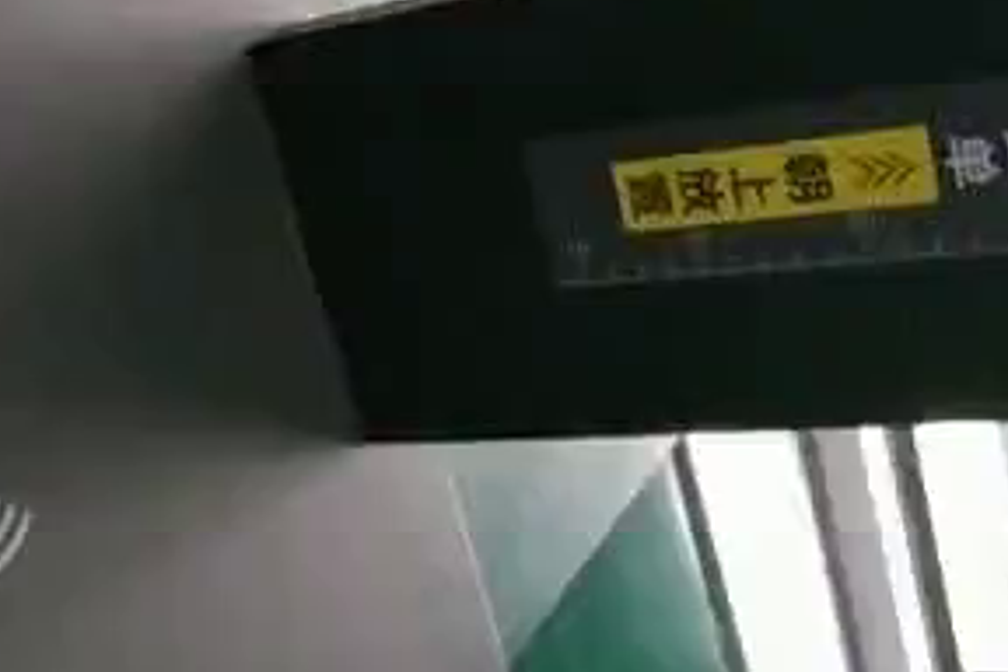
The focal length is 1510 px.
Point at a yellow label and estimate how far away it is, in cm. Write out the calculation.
Pixel: (820, 176)
Edge pixels: (619, 195), (932, 165)
Size in the image = √((932 - 619)² + (195 - 165)²) = 314 px
Real size ≈ 8.8 cm
Depth = focal length × real size / size in the image = 1510 × 8.8 / 314 = 42.3 cm
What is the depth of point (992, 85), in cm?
37.8
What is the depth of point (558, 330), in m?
0.46
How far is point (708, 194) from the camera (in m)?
0.43
